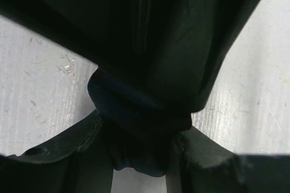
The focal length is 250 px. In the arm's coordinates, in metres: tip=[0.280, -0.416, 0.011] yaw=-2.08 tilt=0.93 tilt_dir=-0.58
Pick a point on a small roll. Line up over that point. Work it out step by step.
Small roll: pixel (140, 114)
Going straight down, the gripper lands at: (139, 104)
Gap right in the picture ≈ -0.002 m
Gap up in the picture ≈ 0.000 m
Picture right, in the arm's axes = (cos(yaw), sin(yaw)) = (cos(-2.08), sin(-2.08)) = (-0.487, -0.873)
Picture up, in the arm's axes = (-sin(yaw), cos(yaw)) = (0.873, -0.487)
Move = gap right × picture right + gap up × picture up = -0.002 × (-0.487, -0.873) + 0.000 × (0.873, -0.487) = (0.001, 0.002) m
Goal = tip + move = (0.280, -0.416) + (0.001, 0.002) = (0.281, -0.414) m
Distance to move = √(0.001² + 0.002²) = 0.002 m
Lined up before moving (within 0.02 m)? 0.002 < 0.02, so yes
